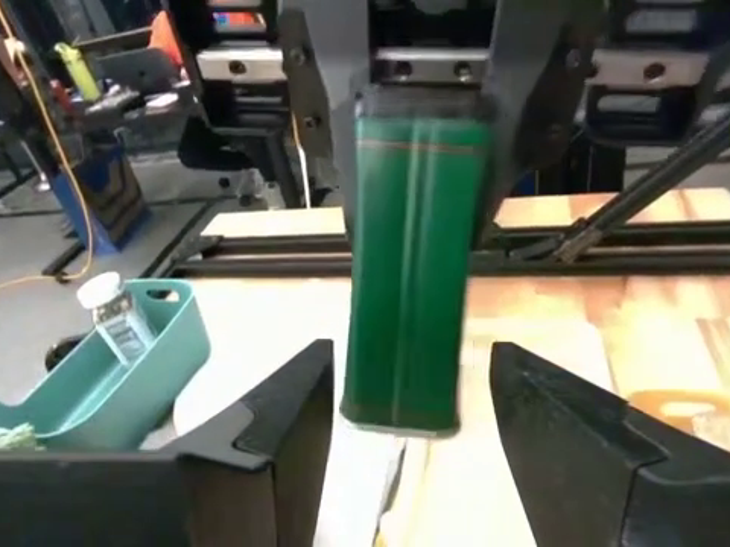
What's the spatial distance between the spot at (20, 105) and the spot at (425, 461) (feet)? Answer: 7.5
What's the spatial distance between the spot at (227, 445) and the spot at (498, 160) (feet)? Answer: 0.3
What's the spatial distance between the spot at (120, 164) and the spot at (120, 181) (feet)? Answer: 0.4
